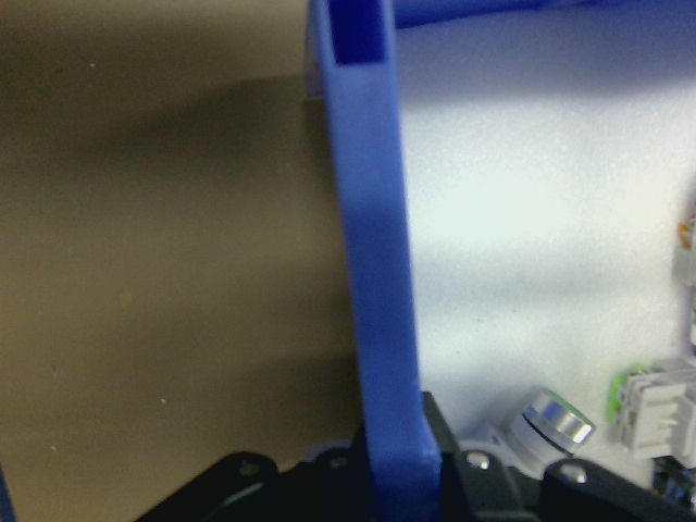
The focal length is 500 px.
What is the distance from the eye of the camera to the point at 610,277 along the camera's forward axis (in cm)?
22.4

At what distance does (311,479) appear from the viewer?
4.33 inches

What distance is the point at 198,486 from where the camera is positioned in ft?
0.340

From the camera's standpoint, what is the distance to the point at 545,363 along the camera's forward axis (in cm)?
23.8

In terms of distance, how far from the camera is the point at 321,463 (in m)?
0.115

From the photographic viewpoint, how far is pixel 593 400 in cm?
23.9

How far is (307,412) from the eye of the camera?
9.90 inches
